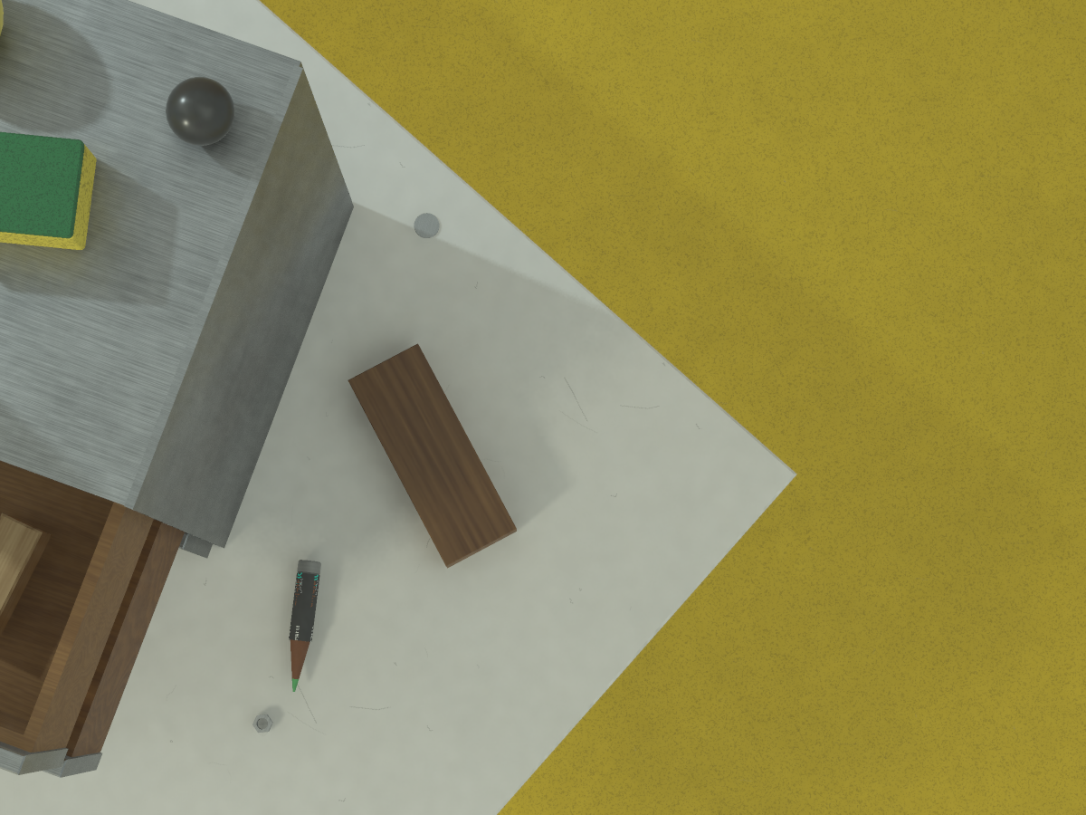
Measured in 3D, the distance from the block at (x=433, y=455) to the ball at (x=200, y=110) is 43 centimeters.
The ball at (x=200, y=110) sits 121 centimeters from the camera.
Of point (x=83, y=615) and the marker at (x=303, y=614), the more remote from the camera is the marker at (x=303, y=614).
Checking the coin at (x=426, y=225) against point (x=147, y=182), the farther from the camera turns out to be the coin at (x=426, y=225).
